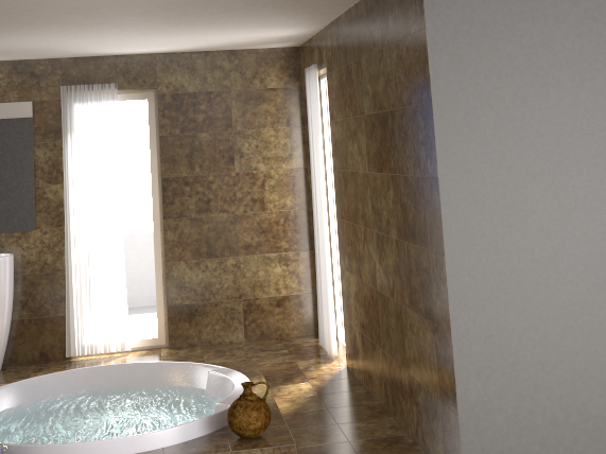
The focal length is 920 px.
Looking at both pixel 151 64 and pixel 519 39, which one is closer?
pixel 519 39

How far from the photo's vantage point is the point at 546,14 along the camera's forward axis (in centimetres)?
439

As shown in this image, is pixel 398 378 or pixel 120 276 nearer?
pixel 398 378

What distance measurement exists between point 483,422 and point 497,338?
1.23 ft

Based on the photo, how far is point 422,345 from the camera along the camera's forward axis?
493 centimetres

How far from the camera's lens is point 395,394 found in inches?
222

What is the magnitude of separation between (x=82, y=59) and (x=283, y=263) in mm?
2469

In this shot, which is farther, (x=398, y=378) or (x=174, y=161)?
(x=174, y=161)

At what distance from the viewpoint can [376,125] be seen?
5.47 m

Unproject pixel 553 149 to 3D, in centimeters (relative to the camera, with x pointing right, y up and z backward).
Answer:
(121, 37, -444)

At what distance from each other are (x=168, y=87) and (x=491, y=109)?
412 centimetres

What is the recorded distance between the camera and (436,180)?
4390mm

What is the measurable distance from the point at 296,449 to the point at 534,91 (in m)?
2.17

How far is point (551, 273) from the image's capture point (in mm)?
4482

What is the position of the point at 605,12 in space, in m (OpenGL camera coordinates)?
(1.50, 1.05, -4.44)

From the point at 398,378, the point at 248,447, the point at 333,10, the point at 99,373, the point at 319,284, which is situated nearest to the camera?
the point at 248,447

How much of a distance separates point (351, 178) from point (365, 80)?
0.88 meters

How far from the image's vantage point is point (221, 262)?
8.07 m

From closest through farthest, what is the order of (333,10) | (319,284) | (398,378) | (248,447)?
(248,447), (398,378), (333,10), (319,284)

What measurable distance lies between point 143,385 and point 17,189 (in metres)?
2.22

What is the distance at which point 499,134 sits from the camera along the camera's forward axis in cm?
440

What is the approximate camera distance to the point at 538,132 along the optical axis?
174 inches

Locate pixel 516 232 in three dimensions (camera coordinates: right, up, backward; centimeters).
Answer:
(101, -2, -444)
